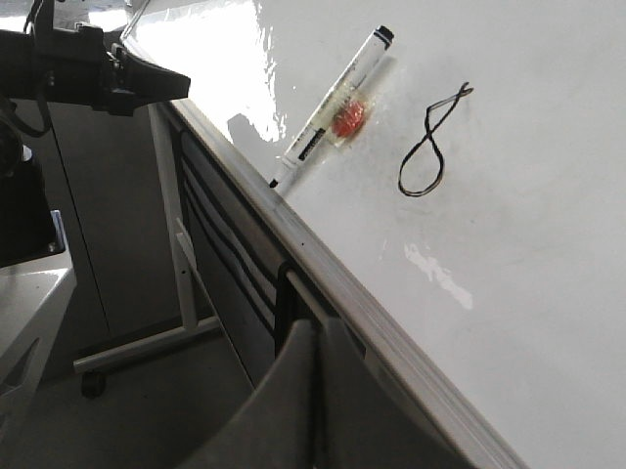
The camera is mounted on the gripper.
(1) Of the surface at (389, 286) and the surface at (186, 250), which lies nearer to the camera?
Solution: surface at (389, 286)
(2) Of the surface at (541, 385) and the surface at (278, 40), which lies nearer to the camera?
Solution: surface at (541, 385)
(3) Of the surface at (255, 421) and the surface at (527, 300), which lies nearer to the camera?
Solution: surface at (255, 421)
